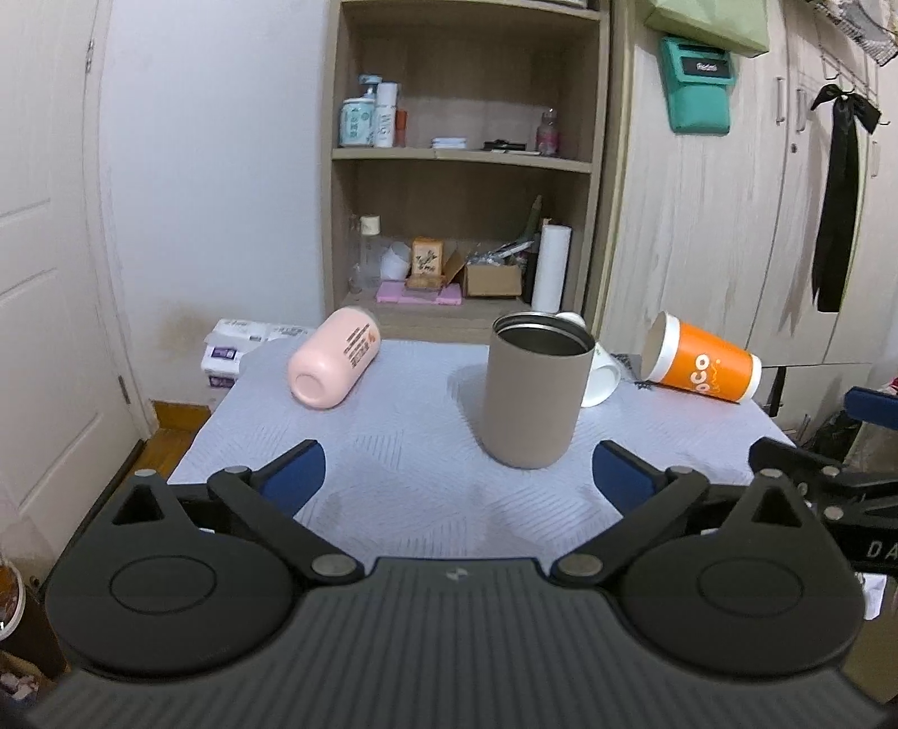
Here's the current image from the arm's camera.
How long is the taupe steel-lined cup at (516, 419) from one end to the other in metres?
0.119 meters

How wide is the taupe steel-lined cup at (516, 419) where the fingers would close on it in metres?
0.070 meters

Work out which of the orange paper cup at (681, 355) and the grey patterned cloth is closer to the camera.
The grey patterned cloth

distance from the orange paper cup at (681, 355) to the grey patterned cloth at (409, 481) in metres?
0.302 meters

How far into the scene is the taupe steel-lined cup at (516, 419), counting from the camera in metres?
0.289 meters

